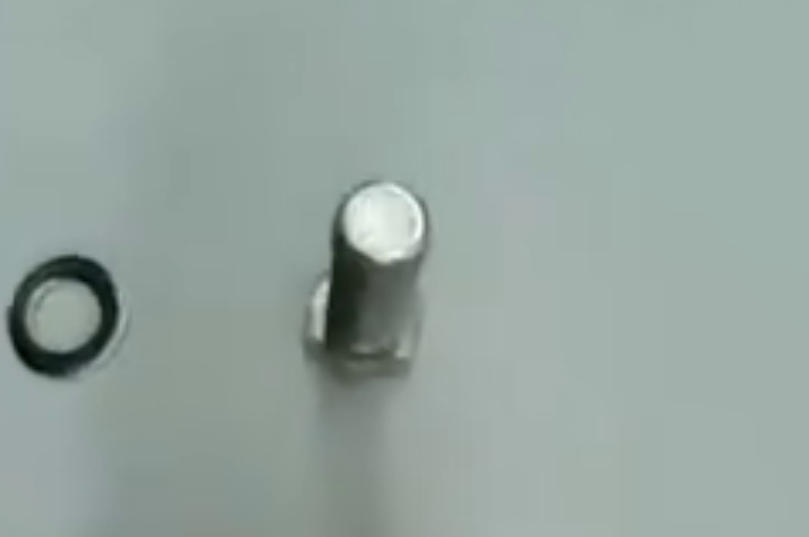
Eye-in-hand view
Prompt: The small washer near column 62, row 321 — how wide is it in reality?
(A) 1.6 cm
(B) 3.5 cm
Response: B

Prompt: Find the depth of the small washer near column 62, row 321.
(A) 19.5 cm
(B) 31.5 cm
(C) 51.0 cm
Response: A

